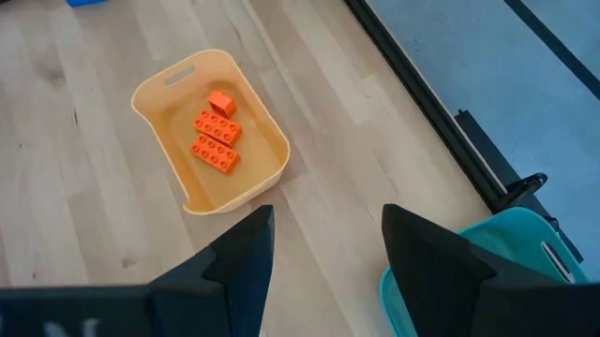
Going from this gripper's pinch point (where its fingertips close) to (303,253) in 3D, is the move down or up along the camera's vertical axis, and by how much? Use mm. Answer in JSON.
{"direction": "down", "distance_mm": 98}

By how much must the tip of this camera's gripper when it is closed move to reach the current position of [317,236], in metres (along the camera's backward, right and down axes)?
(-0.305, 0.015, 0.076)

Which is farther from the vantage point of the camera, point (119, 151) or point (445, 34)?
point (445, 34)

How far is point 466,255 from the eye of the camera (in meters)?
0.066

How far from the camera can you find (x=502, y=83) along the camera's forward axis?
54.02 inches

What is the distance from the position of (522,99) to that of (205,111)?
1474 millimetres

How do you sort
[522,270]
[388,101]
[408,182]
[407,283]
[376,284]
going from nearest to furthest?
[522,270]
[407,283]
[376,284]
[408,182]
[388,101]

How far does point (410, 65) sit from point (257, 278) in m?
0.472

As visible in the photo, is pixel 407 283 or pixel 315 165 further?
pixel 315 165

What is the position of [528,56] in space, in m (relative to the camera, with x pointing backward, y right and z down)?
(-1.410, 1.082, -0.520)

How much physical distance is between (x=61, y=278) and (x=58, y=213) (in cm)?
9.1

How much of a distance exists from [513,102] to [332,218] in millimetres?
1350

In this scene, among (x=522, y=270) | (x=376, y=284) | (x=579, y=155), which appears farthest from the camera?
(x=579, y=155)

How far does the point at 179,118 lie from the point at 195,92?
1.86 inches

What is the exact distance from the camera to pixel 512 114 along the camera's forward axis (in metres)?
1.328

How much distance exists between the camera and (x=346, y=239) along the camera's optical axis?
41.2 centimetres

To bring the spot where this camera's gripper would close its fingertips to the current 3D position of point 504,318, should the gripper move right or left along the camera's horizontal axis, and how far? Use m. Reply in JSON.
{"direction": "right", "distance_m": 0.024}

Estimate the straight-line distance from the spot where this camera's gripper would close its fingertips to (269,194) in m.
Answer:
0.328

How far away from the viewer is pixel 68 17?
53.9 cm

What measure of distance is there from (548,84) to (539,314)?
1772mm

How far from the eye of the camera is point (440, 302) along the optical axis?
69 mm

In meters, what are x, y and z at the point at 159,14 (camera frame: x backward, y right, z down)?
(-0.534, -0.247, -0.272)

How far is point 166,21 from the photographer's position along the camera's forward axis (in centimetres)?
52.9

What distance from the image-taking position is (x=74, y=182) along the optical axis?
0.447 m

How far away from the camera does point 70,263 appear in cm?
41.3

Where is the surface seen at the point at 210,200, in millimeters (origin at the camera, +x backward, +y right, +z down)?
(-426, -124, 48)
